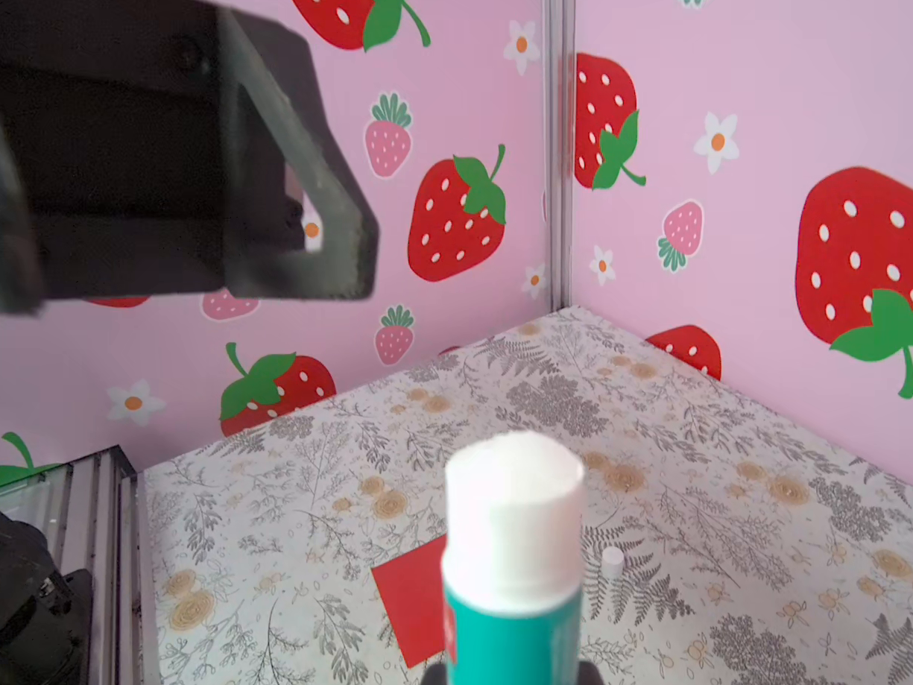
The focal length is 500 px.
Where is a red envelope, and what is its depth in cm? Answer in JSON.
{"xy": [409, 579], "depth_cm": 48.7}
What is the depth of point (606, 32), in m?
0.695
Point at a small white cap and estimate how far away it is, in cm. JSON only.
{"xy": [513, 566], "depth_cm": 6.1}
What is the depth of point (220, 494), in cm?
59.8
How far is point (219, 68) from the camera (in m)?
0.123
